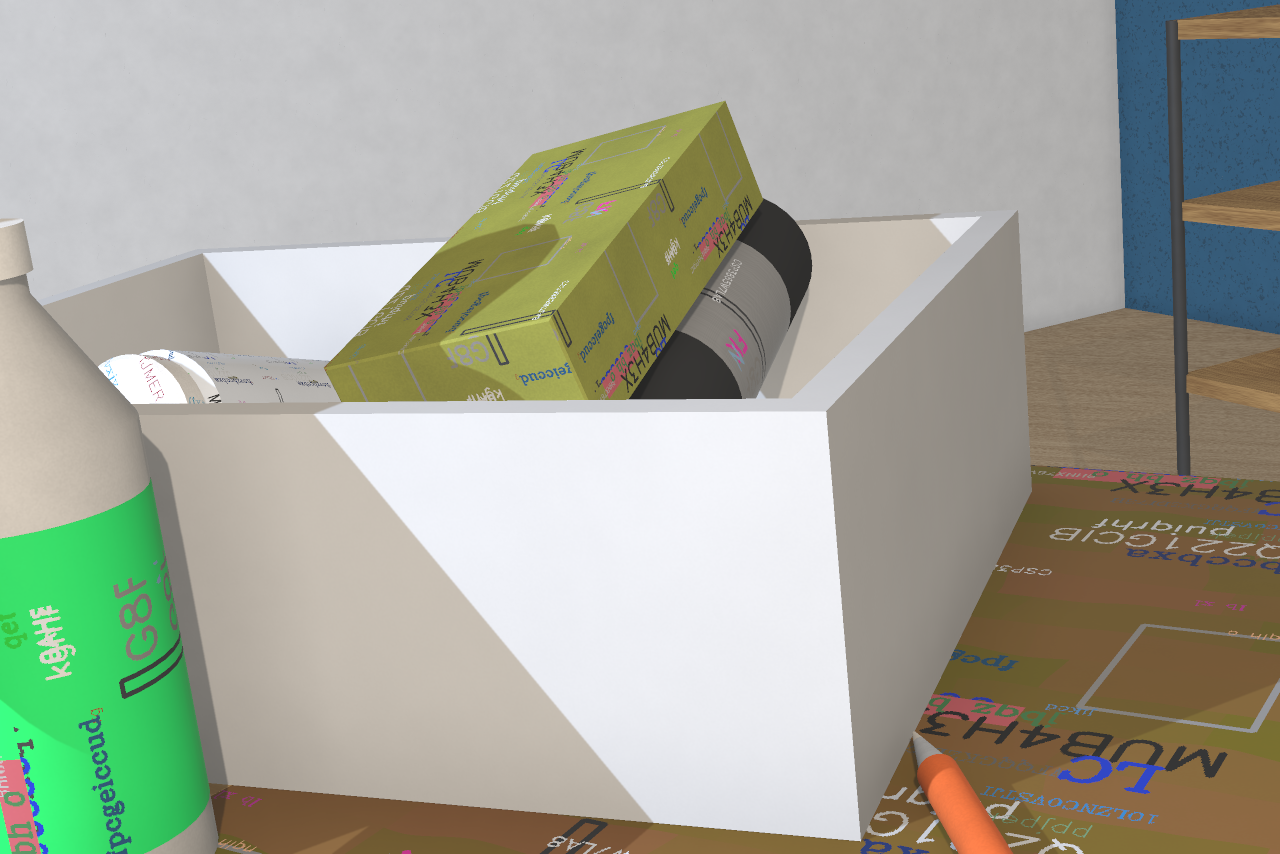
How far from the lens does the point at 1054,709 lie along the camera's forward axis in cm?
52.8

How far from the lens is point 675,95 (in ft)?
10.97

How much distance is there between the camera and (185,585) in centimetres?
52.2

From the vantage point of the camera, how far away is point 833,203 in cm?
356.0

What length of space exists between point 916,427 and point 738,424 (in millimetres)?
104

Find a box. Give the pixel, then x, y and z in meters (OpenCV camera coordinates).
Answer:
[564, 272], at (-0.024, -0.049, 0.546)

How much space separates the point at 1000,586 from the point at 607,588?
8.43 inches

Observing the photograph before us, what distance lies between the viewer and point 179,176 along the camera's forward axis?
2930mm

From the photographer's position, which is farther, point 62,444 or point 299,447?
point 299,447

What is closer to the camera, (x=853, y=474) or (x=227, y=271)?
(x=853, y=474)

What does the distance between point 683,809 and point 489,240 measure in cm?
22.5

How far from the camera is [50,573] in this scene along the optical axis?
0.44 meters

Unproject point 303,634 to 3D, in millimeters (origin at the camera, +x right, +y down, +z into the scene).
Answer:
(-100, 61, 511)

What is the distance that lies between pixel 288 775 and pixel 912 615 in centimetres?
19.7

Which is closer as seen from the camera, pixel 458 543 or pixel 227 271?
pixel 458 543

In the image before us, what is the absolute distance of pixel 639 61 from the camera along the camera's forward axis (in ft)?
10.81

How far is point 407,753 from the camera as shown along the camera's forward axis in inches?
20.06

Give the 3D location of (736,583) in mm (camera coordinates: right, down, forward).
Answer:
(25, 41, 455)
